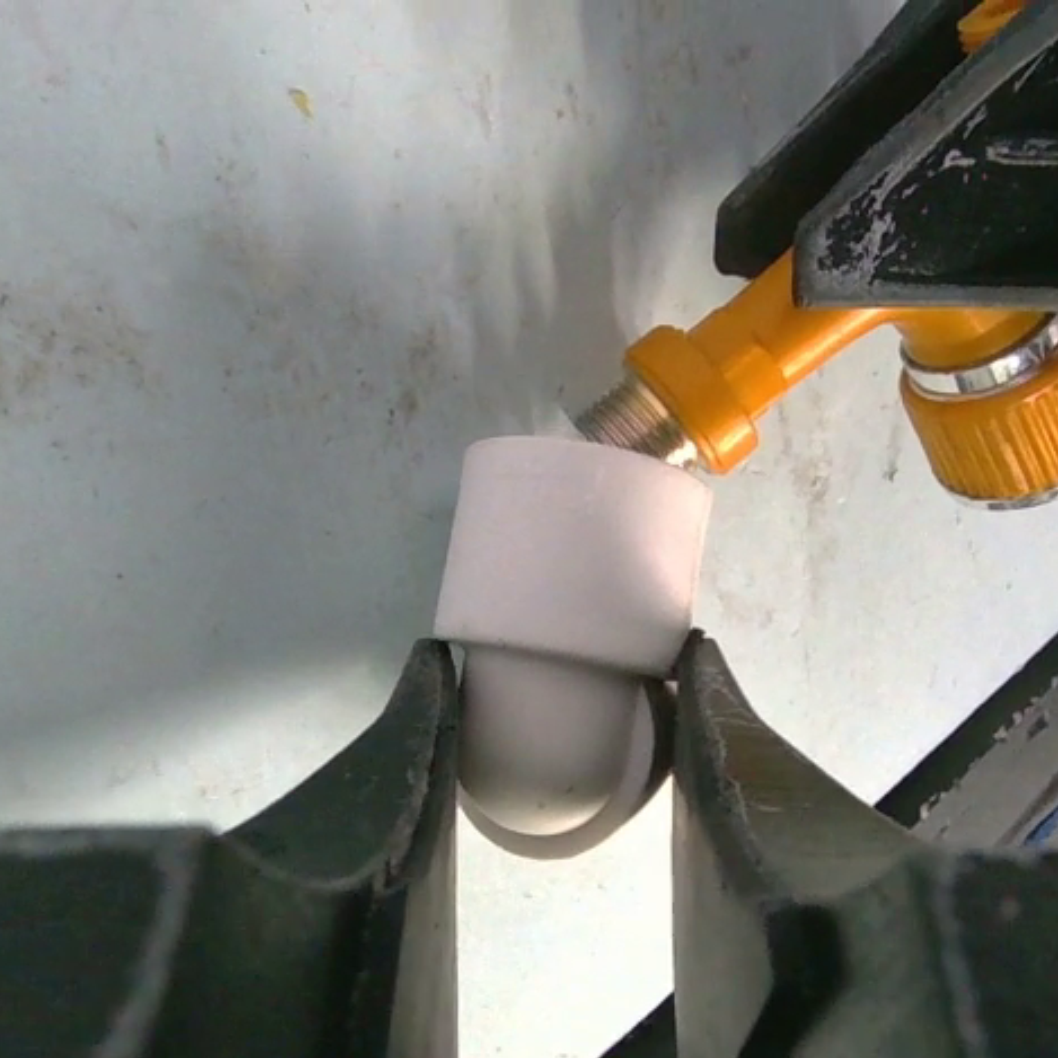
Question: Tell me the distance between the camera and the white elbow fitting.
1: 57.6 cm
2: 12.6 cm
3: 5.9 cm
4: 26.9 cm
Answer: 2: 12.6 cm

Question: How long does the white elbow fitting measure from end to end?
1: 5.7 cm
2: 10.6 cm
3: 19.8 cm
Answer: 1: 5.7 cm

Question: What width must the gripper clear to close on the white elbow fitting?
1: 1.6 cm
2: 3.2 cm
Answer: 2: 3.2 cm

